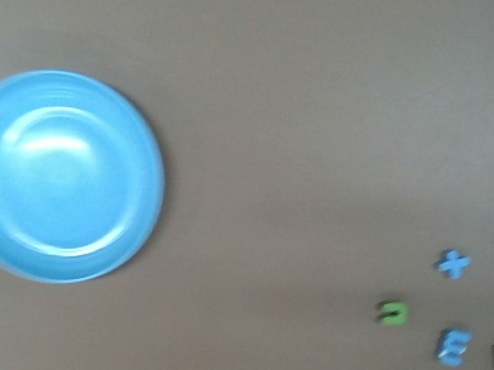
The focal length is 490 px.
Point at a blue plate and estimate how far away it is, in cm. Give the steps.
Pixel: (54, 168)
Edges: (55, 71), (55, 282)
Size in pixels = 282 - 71 = 211 px
True size ≈ 19.8 cm
Depth = focal length · true size / size in pixels = 490 · 19.8 / 211 = 46.0 cm
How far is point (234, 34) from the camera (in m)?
0.456
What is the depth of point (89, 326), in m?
0.517
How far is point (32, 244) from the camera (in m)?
0.489
